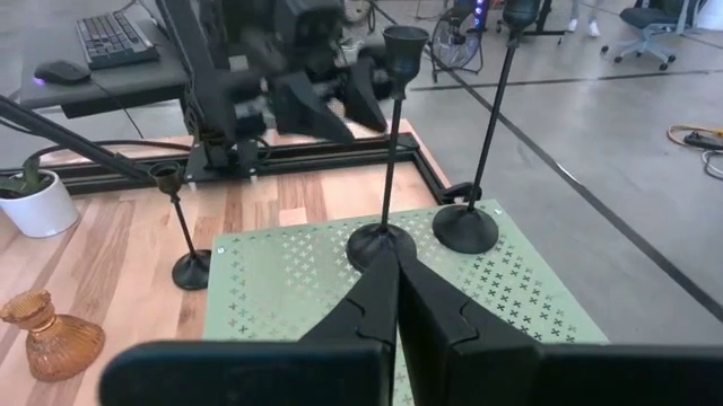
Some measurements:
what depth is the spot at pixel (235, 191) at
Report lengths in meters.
0.649 meters
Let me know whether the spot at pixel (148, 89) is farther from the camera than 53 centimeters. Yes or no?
yes
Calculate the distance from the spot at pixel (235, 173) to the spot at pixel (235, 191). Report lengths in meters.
0.035 meters
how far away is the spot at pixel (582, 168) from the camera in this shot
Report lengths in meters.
2.342 meters
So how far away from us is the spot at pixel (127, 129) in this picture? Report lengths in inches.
33.0 inches
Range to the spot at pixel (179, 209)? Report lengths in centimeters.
43.9 centimeters
